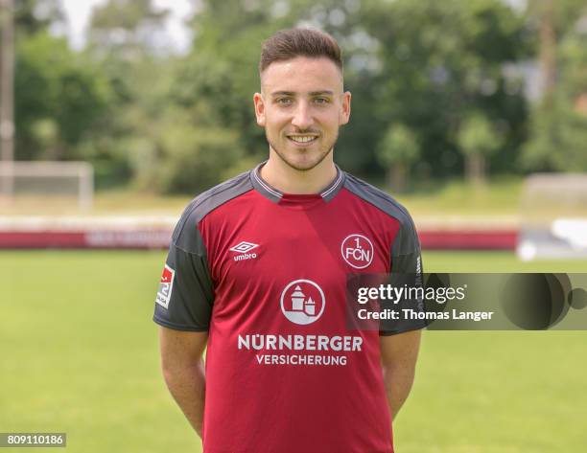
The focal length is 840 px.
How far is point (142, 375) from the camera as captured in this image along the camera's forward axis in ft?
26.7

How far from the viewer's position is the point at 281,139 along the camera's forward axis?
2.40 m

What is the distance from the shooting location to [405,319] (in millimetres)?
2576

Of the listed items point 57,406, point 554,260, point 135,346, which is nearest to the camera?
point 57,406

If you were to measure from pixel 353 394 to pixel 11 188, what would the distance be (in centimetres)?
2782

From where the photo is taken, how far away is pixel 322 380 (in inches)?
93.0

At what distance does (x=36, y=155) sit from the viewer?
4072cm

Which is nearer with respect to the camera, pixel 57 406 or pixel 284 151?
pixel 284 151

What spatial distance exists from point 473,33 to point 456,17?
4.54 ft

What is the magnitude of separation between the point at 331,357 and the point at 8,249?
1896cm

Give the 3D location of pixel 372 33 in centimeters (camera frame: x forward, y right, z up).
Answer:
(4134, 391, 956)

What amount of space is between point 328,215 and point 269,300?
301 millimetres

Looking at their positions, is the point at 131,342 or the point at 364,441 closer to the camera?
the point at 364,441

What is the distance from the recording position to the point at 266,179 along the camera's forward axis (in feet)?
8.16

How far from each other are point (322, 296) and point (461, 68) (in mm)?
39656

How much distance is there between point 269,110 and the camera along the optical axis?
2.41m

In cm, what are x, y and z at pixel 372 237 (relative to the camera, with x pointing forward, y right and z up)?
(244, 23, -3)

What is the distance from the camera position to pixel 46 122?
132 ft

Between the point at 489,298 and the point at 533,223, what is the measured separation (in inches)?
733

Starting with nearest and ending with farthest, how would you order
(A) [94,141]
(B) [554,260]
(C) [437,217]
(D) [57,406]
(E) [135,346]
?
(D) [57,406], (E) [135,346], (B) [554,260], (C) [437,217], (A) [94,141]

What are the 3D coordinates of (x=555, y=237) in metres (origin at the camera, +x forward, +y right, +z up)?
(19.73, 6.18, -0.27)

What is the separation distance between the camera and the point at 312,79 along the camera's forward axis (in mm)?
2359

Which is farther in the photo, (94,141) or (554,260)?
(94,141)
